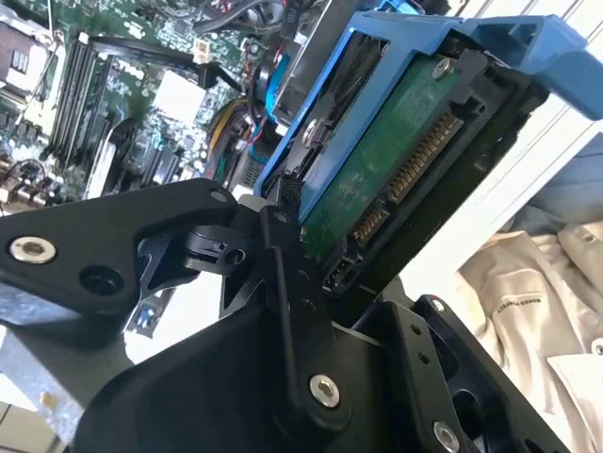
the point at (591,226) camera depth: 28.2 inches
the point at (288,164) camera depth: 6.5 inches
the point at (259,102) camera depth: 13.2 inches
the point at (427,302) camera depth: 4.6 inches
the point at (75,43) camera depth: 14.4 inches
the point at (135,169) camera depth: 17.5 inches
